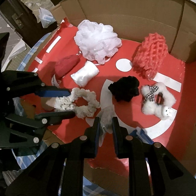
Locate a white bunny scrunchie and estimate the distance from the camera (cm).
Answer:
(156, 100), 12.0 cm

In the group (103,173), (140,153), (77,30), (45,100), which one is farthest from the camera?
(77,30)

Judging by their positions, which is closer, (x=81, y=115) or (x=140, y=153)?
(x=140, y=153)

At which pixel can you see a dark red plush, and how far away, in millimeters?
(67, 65), 177 millimeters

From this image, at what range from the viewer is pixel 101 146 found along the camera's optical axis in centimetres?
13.1

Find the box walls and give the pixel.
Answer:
[136,18]

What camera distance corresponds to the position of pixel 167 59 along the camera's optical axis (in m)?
0.141

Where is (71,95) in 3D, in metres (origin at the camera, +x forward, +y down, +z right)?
(0.148, -0.004, -0.043)

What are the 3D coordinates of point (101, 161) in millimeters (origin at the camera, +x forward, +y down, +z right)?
(121, 98, 4)

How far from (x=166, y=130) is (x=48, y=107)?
22.6 centimetres

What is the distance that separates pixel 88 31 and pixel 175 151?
0.238 meters

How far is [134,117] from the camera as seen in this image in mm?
134

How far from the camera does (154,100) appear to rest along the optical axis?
0.390 ft

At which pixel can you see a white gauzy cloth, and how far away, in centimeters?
(106, 116), 11.8 centimeters

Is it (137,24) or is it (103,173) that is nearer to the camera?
(103,173)

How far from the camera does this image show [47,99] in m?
0.184

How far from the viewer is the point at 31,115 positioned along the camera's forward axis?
0.521 feet

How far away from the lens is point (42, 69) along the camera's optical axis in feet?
0.676

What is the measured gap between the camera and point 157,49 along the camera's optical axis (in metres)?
0.104

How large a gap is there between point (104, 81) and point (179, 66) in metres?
0.165

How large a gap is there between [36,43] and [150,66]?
1.899 ft
